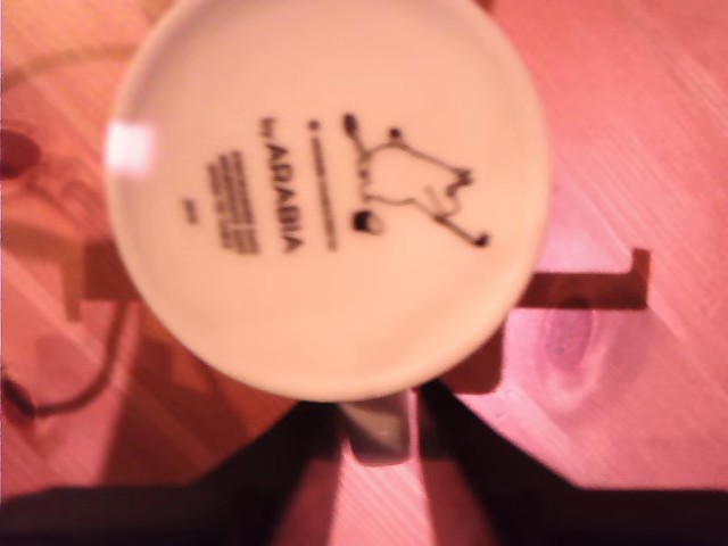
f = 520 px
How far is point 60,109 from me, looking through this camera?
A: 160 millimeters
B: 283 millimeters
A: 160 millimeters
Point 454,199 — depth?
A: 80 millimeters
B: 157 millimeters
A: 80 millimeters
What's the camera's distance to point 327,323?
A: 85 millimeters
B: 149 millimeters
C: 49 millimeters
A: 85 millimeters
